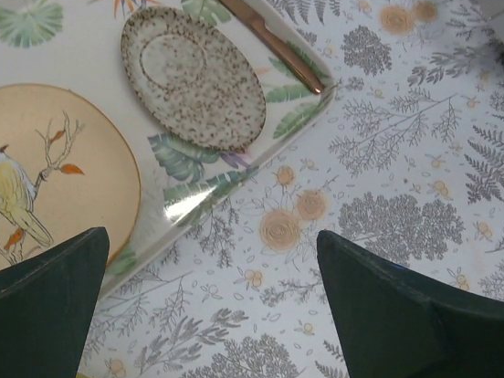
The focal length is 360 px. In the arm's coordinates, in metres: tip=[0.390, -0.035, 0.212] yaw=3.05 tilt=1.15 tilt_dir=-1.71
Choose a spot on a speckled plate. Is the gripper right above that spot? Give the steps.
Speckled plate: pixel (190, 76)
Going straight down, the gripper lands at: (195, 268)
Error right in the picture ≈ -0.008 m
Error up in the picture ≈ 0.190 m
Picture right, in the arm's axes = (cos(yaw), sin(yaw)) = (cos(3.05), sin(3.05)) = (-0.996, 0.091)
Picture up, in the arm's axes = (-sin(yaw), cos(yaw)) = (-0.091, -0.996)
Move = error right * picture right + error up * picture up = -0.008 * (-0.996, 0.091) + 0.190 * (-0.091, -0.996) = (-0.009, -0.190) m
New position = tip + move = (0.390, -0.035) + (-0.009, -0.190) = (0.381, -0.225) m
Distance to move = sqrt((-0.009)^2 + (-0.190)^2) = 0.190 m
Lined up (within 0.02 m)? 0.190 >= 0.02, so no
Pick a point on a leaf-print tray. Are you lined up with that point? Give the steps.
Leaf-print tray: pixel (52, 33)
Going straight down, the gripper lands at: (195, 268)
Error right in the picture ≈ -0.153 m
Error up in the picture ≈ 0.238 m
Picture right, in the arm's axes = (cos(yaw), sin(yaw)) = (cos(3.05), sin(3.05)) = (-0.996, 0.091)
Picture up, in the arm's axes = (-sin(yaw), cos(yaw)) = (-0.091, -0.996)
Move = error right * picture right + error up * picture up = -0.153 * (-0.996, 0.091) + 0.238 * (-0.091, -0.996) = (0.131, -0.251) m
New position = tip + move = (0.390, -0.035) + (0.131, -0.251) = (0.521, -0.286) m
Distance to move = sqrt(0.131^2 + (-0.251)^2) = 0.283 m
Lined up (within 0.02 m)? 0.283 >= 0.02, so no
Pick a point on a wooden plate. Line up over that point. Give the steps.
Wooden plate: pixel (32, 168)
Going straight down, the gripper lands at: (195, 268)
Error right in the picture ≈ -0.152 m
Error up in the picture ≈ 0.087 m
Picture right, in the arm's axes = (cos(yaw), sin(yaw)) = (cos(3.05), sin(3.05)) = (-0.996, 0.091)
Picture up, in the arm's axes = (-sin(yaw), cos(yaw)) = (-0.091, -0.996)
Move = error right * picture right + error up * picture up = -0.152 * (-0.996, 0.091) + 0.087 * (-0.091, -0.996) = (0.143, -0.100) m
New position = tip + move = (0.390, -0.035) + (0.143, -0.100) = (0.533, -0.135) m
Distance to move = sqrt(0.143^2 + (-0.100)^2) = 0.174 m
Already lined up (within 0.02 m)? 0.174 >= 0.02, so no
